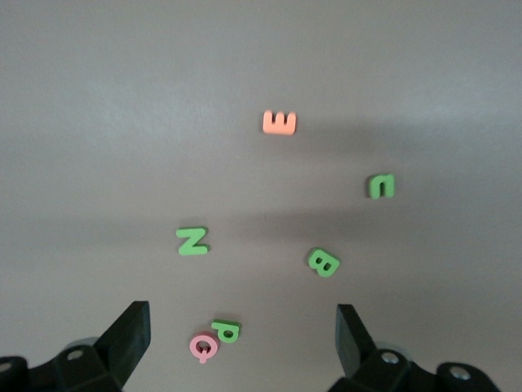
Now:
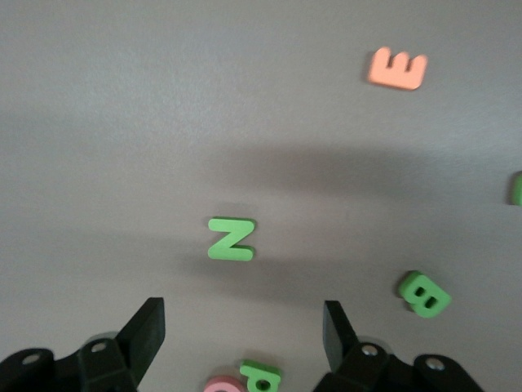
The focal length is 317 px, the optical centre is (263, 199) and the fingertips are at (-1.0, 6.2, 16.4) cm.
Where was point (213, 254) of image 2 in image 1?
[182, 252]
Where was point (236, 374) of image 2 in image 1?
[209, 329]
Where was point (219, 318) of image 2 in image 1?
[193, 293]
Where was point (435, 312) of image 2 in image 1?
[330, 272]
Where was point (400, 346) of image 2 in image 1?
[311, 297]
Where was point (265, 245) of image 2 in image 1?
[215, 242]
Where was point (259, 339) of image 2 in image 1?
[222, 304]
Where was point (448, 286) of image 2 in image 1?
[336, 254]
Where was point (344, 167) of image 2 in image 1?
[258, 187]
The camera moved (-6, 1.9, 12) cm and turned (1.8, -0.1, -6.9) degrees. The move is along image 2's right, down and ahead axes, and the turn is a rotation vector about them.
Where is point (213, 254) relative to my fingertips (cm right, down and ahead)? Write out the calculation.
Match in image 1: (182, 252)
Lens distortion: small
With the camera's turn undone = (182, 252) rotated by (-1.8, 0.1, 6.9) degrees = (176, 252)
Disparity in x = 176 − 213 = -37 px
Pixels from centre = 176 − 263 = -87 px
Depth = (focal length × move right − pixels from centre × move ahead) / disparity = (317 × (-6) − (-87) × 12) / (-37) = (-1902 − (-1044)) / (-37) = -858 / (-37) = 23.2 cm
Right of the camera = (x − centre x) × depth / focal length = (213 − 263) × 23.2 / 317 = -3.7 cm
Down from the camera = (y − centre y) × depth / focal length = (254 − 199) × 23.2 / 317 = 4.0 cm
Offset = (right, down, depth) − fingertips = (-3.7, 4.0, 23.2) − (-1.0, 6.2, 16.4) = (-2.7, -2.2, 6.8) cm
Would closing now pinch that exact spot? no
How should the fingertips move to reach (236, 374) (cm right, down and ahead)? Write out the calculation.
Match in image 1: (209, 329)
Lens distortion: small
With the camera's turn undone = (209, 329) rotated by (-1.8, 0.1, 6.9) degrees = (193, 333)
Disparity in x = 193 − 236 = -43 px
Pixels from centre = 193 − 263 = -70 px
Depth = (focal length × move right − pixels from centre × move ahead) / disparity = (317 × (-6) − (-70) × 12) / (-43) = (-1902 − (-840)) / (-43) = -1062 / (-43) = 24.7 cm
Right of the camera = (x − centre x) × depth / focal length = (236 − 263) × 24.7 / 317 = -2.1 cm
Down from the camera = (y − centre y) × depth / focal length = (374 − 199) × 24.7 / 317 = 13.6 cm
Offset = (right, down, depth) − fingertips = (-2.1, 13.6, 24.7) − (-1.0, 6.2, 16.4) = (-1.1, 7.4, 8.3) cm
Would closing now pinch that exact spot? no
